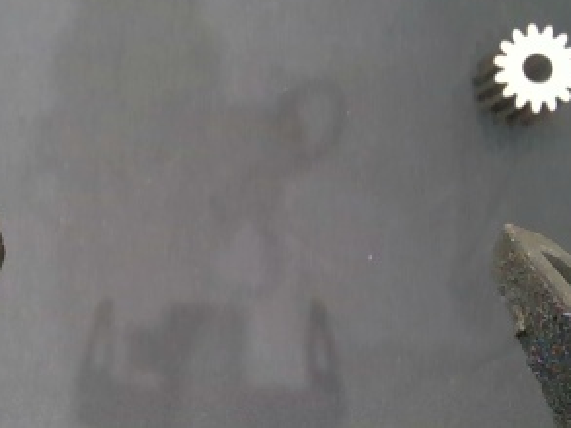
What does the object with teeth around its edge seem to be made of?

It seems to be made of white plastic.

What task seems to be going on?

The gripper seems to be getting ready to pick up a small toothed part.

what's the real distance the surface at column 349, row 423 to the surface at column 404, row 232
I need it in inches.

About 4.0in

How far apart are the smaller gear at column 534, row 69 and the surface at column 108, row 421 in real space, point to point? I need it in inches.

About 11.0in

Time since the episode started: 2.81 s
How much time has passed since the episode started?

2.81 seconds have passed since the episode started.

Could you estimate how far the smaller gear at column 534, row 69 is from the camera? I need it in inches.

About 13.5in

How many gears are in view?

There is one gear in view.

